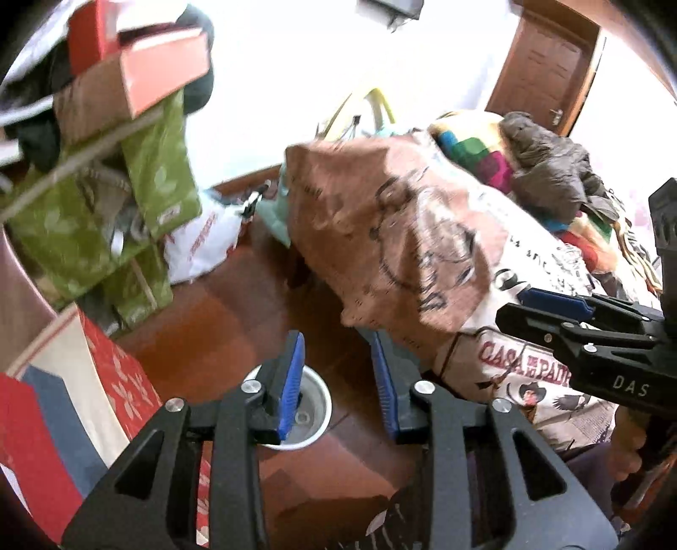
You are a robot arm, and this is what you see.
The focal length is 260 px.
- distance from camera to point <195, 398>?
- It's 0.559 metres away.
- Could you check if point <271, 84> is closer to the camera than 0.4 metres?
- No.
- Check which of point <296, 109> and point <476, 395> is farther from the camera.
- Point <296, 109> is the more distant one.
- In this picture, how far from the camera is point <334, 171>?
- Approximately 0.465 metres.
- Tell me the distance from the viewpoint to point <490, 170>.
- 0.704 metres from the camera.
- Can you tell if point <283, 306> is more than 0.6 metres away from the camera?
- Yes.
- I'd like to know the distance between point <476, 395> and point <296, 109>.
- I'd say 1.213 metres.
